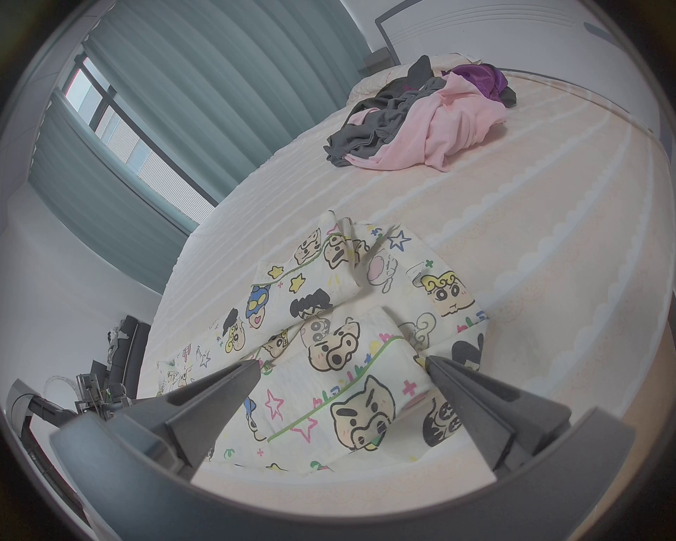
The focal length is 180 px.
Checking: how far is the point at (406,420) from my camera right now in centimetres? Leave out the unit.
10.1
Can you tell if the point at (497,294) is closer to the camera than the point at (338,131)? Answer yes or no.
Yes
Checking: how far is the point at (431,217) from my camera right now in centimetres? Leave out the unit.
18.3
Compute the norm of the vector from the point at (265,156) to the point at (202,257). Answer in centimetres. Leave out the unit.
108.4
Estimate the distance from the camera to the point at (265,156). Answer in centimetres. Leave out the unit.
124.2
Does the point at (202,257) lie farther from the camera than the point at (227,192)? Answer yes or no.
No
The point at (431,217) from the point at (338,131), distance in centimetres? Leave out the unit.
37.2
